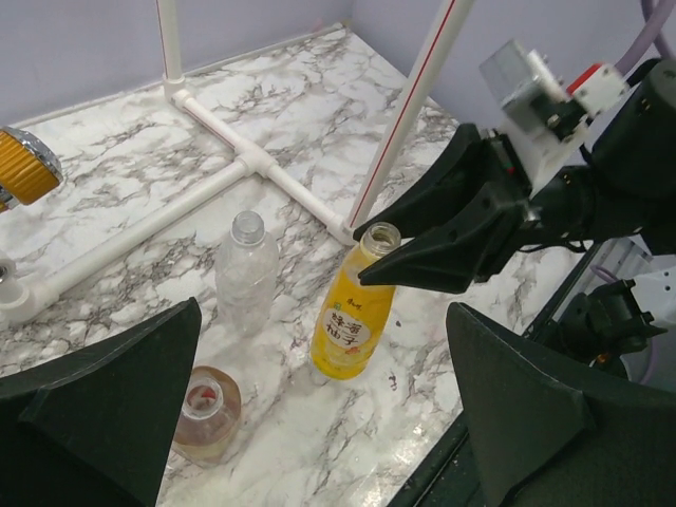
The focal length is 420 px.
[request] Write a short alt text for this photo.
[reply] A black robotic gripper reaches for a bottle on a marble-patterned surface, with two other bottles nearby.
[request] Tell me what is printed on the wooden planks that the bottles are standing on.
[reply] The bottles are not on wooden planks; they stand on a white surface with a grey marble pattern.
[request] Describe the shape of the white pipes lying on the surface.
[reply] The white pipes are long, straight and tubular.
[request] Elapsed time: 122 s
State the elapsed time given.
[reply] 122 seconds
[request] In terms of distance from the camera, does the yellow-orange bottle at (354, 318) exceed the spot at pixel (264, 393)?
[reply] No.
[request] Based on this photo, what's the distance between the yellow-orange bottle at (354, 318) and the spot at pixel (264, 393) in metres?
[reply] 0.201
